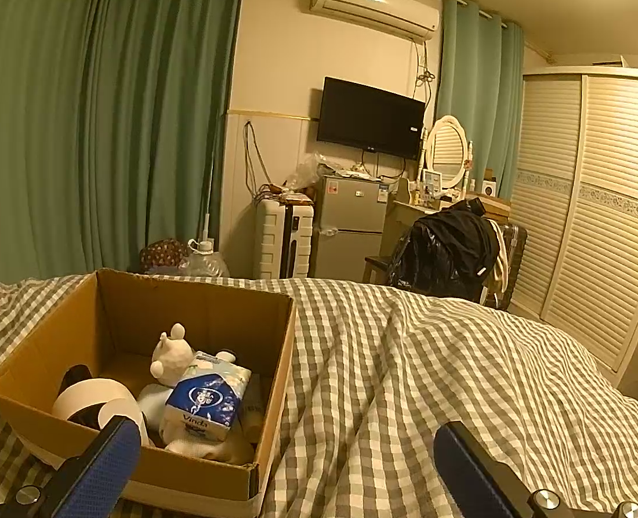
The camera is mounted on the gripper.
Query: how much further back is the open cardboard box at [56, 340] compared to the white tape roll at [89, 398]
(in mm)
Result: 45 millimeters
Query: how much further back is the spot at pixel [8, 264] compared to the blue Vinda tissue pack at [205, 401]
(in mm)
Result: 792 millimeters
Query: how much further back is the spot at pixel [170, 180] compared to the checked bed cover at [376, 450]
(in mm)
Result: 1928 millimeters
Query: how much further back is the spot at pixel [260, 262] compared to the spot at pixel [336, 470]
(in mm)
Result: 1700 millimeters
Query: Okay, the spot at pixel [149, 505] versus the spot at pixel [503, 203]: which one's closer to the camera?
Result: the spot at pixel [149, 505]
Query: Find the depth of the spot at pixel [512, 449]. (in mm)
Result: 242 millimeters
